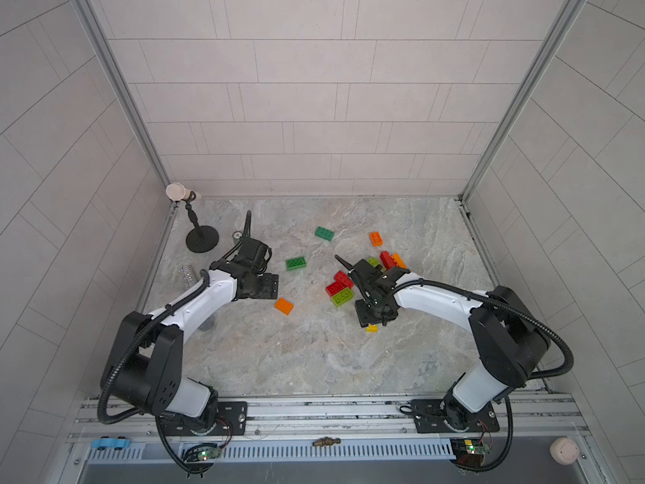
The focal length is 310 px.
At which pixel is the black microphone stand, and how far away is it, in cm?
(200, 239), 105.7 cm
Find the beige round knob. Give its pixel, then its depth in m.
(563, 450), 0.673 m
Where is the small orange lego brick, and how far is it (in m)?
(376, 240), 1.058 m
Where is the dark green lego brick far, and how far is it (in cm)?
(321, 232), 108.2 cm
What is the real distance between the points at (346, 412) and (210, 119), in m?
0.922
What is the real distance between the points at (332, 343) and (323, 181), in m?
0.602
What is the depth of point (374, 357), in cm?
83.3
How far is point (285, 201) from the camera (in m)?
1.199
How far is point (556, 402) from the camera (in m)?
0.767
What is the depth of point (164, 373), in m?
0.426
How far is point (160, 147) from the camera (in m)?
1.070
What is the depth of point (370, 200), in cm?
120.5
